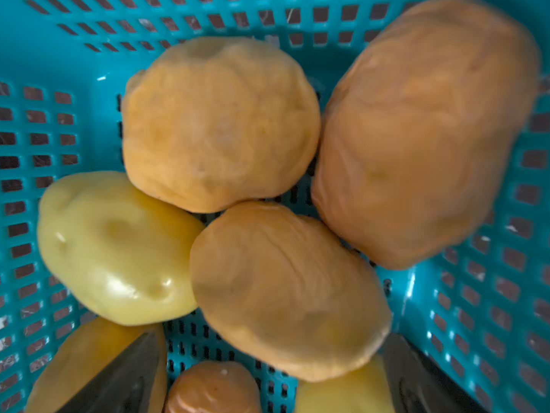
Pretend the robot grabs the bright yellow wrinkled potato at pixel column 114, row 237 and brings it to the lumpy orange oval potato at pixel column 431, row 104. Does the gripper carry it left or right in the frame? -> right
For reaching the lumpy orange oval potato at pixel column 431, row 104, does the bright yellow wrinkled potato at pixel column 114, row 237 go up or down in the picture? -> up
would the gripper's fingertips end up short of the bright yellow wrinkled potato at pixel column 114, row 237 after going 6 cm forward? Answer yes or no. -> no
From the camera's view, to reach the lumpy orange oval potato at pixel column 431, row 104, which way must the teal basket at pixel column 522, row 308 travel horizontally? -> left
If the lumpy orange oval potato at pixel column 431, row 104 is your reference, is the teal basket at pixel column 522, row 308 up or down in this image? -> down
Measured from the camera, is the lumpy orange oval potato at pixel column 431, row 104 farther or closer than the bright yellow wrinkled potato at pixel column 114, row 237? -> closer
